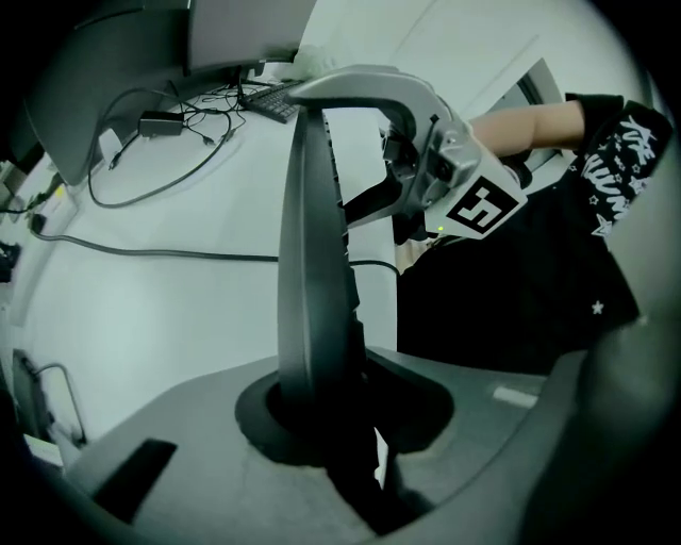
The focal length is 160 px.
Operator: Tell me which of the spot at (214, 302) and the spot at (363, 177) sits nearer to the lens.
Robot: The spot at (214, 302)
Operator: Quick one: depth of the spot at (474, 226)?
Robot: 13.3 cm
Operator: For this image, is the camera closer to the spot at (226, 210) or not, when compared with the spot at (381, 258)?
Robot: Yep
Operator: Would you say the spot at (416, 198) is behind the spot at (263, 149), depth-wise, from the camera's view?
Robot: Nope
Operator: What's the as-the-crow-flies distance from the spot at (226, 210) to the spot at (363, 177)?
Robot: 27.7 cm
